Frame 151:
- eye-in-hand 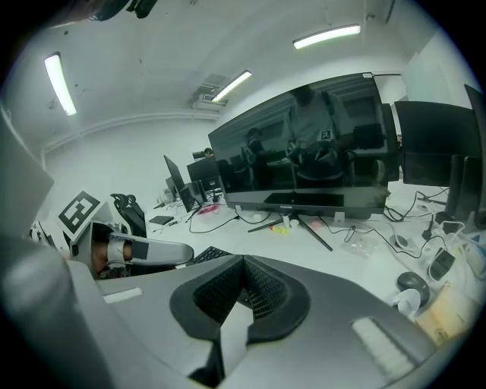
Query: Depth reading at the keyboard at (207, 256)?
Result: 37.0 cm.
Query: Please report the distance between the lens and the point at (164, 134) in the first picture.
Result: Estimated at 253.8 cm.
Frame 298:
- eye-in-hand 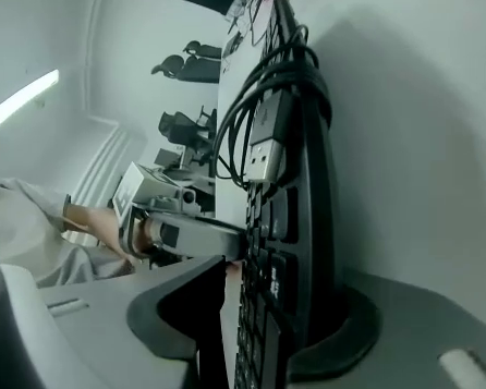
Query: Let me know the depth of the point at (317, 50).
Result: I'd estimate 12.6 cm.
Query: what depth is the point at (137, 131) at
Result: Estimated at 263.6 cm.
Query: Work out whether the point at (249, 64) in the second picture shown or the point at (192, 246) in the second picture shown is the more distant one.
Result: That would be the point at (249, 64) in the second picture shown.
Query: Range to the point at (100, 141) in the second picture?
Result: Depth: 214.5 cm.
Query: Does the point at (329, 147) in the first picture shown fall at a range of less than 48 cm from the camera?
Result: Yes
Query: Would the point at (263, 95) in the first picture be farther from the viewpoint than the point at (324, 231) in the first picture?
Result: Yes
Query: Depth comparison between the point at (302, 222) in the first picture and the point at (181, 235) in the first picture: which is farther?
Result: The more distant is the point at (181, 235) in the first picture.
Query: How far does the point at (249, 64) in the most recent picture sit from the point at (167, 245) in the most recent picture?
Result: 41.9 cm
